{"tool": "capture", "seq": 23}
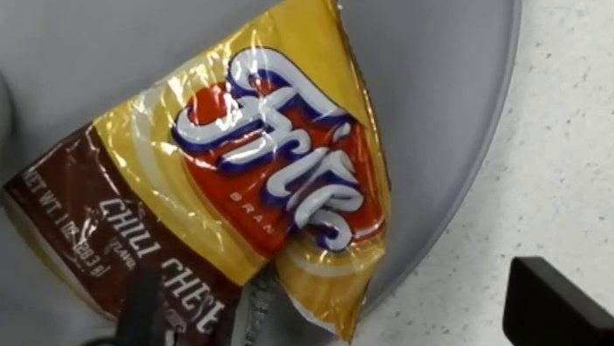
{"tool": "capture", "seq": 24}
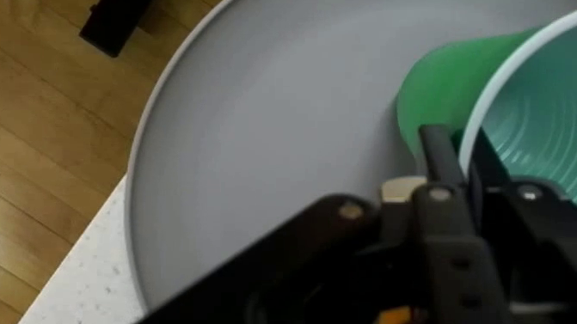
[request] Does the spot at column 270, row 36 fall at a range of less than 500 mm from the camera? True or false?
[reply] true
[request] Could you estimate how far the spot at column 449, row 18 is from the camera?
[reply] about 275 mm
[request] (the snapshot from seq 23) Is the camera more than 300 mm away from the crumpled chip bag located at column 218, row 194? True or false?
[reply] false
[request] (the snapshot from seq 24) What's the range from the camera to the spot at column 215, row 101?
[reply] about 287 mm
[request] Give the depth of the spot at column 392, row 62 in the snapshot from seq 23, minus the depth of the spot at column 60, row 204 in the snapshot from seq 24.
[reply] -991 mm
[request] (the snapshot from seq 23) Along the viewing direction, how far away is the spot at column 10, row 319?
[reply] about 212 mm
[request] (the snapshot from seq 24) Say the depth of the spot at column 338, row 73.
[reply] about 285 mm
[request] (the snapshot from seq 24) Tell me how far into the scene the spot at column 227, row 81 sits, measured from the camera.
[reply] about 284 mm
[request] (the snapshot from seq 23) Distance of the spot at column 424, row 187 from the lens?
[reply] about 258 mm
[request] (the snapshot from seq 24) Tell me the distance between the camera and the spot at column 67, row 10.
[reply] about 1141 mm
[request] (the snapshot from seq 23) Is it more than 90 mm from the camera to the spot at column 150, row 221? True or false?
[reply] true
